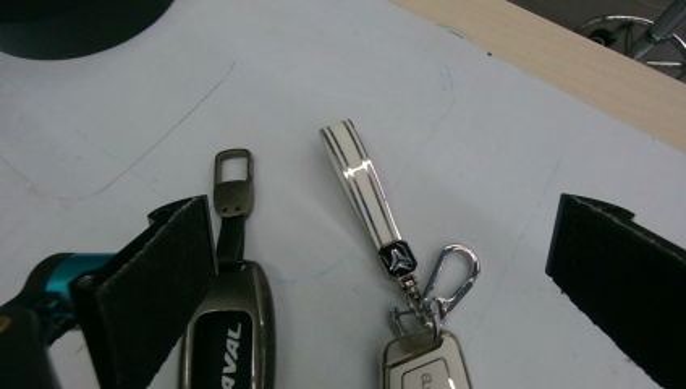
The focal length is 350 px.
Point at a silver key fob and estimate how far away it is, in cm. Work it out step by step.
Pixel: (424, 365)
Edges: (384, 359), (463, 359)
Size in the image = 463 − 384 = 79 px
Real size ≈ 3.4 cm
Distance = focal length × real size / size in the image = 350 × 3.4 / 79 = 15.1 cm
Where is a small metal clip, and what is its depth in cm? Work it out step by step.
Pixel: (235, 192)
Edges: (215, 183), (251, 183)
Size in the image = 251 − 215 = 36 px
Real size ≈ 1.9 cm
Distance = focal length × real size / size in the image = 350 × 1.9 / 36 = 18.5 cm
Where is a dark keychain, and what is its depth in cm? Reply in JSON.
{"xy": [230, 342], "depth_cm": 14.9}
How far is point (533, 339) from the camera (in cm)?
16.6
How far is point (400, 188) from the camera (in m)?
0.197
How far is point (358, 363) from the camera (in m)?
0.161
